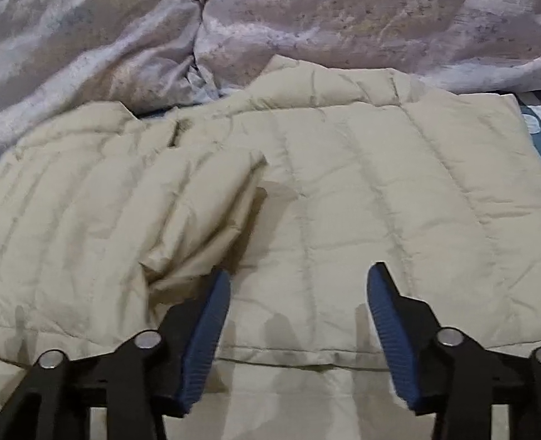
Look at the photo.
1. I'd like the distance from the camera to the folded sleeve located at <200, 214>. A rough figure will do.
0.17 metres.
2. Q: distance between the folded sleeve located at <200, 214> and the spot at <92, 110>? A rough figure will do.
I'd say 0.23 metres.
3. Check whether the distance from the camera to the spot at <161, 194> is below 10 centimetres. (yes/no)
no
